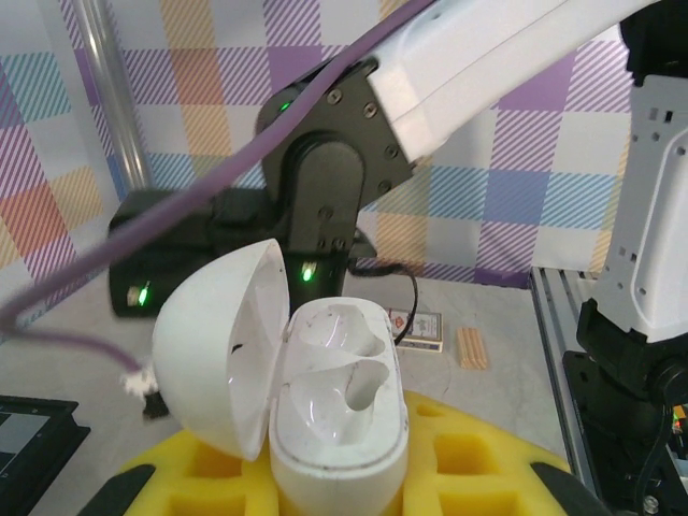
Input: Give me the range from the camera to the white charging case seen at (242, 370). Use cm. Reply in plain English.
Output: Seen from the camera, the white charging case seen at (242, 370) lies at a depth of 6.4 centimetres.
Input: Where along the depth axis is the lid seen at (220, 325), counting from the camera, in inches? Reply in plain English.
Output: From where the picture was taken, the lid seen at (220, 325) is about 2.3 inches away.
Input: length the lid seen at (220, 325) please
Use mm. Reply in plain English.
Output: The maximum extent of the lid seen at (220, 325) is roughly 31 millimetres.
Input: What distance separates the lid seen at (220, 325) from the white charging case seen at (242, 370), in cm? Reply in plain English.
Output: The real-world distance between the lid seen at (220, 325) and the white charging case seen at (242, 370) is approximately 1.0 centimetres.
